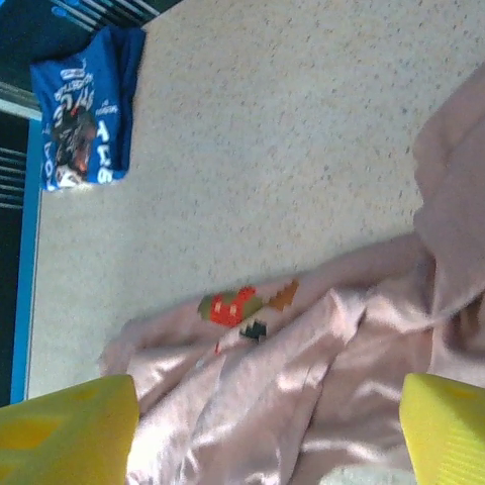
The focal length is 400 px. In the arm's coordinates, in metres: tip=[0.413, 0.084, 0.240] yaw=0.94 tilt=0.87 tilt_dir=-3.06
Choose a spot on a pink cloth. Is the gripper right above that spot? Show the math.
Pink cloth: at (470, 298)
Going straight down, the gripper lands at: (464, 336)
Offset right in the image ≈ 0.007 m
Offset up in the image ≈ 0.024 m
Image right, in the arm's axes = (cos(yaw), sin(yaw)) = (cos(0.94), sin(0.94)) = (0.590, 0.808)
Image up, in the arm's axes = (-sin(yaw), cos(yaw)) = (-0.808, 0.590)
Move = offset right × image right + offset up × image up = 0.007 × (0.590, 0.808) + 0.024 × (-0.808, 0.590) = (-0.015, 0.020) m
Target = tip + move = (0.413, 0.084) + (-0.015, 0.020) = (0.398, 0.104) m
Length of the move = √((-0.015)² + 0.020²) = 0.025 m
Lined up (within 0.02 m)? 0.025 ≥ 0.02, so no
